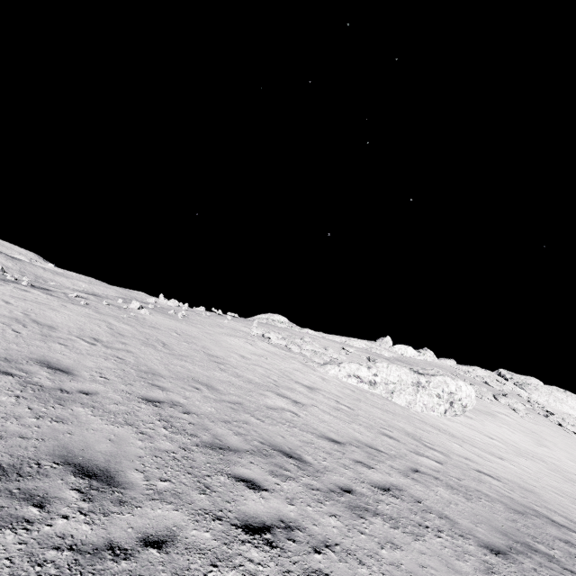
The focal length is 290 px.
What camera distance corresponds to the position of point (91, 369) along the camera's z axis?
745 cm

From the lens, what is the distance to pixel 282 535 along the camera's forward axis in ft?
13.0

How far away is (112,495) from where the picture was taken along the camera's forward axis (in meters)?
3.58

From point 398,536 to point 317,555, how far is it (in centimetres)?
203

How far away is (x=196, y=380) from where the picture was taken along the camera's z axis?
32.2 ft

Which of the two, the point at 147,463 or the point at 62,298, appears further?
the point at 62,298

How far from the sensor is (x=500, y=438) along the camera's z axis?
1927 cm

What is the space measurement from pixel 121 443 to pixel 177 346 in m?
8.65

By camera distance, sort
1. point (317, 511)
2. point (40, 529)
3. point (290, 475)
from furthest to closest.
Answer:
1. point (290, 475)
2. point (317, 511)
3. point (40, 529)

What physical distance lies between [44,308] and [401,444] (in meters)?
15.3

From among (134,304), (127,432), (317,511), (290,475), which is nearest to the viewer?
(317,511)

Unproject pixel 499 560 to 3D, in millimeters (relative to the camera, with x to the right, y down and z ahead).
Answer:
(3973, 5103, 5398)

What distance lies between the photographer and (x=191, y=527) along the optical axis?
3.51 metres

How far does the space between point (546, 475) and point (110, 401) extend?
2117 centimetres

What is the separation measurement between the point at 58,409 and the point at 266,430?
15.2ft

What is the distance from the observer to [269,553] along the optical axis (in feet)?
11.6

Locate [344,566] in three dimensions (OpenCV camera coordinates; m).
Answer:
(0.74, 3.67, 3.79)

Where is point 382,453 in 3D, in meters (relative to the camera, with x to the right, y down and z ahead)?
(3.04, 5.34, 9.31)

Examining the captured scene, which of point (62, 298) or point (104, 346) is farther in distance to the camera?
point (62, 298)

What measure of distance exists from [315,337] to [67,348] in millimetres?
24870

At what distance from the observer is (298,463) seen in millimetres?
6391

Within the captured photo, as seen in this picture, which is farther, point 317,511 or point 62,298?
point 62,298

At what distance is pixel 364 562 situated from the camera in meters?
4.00
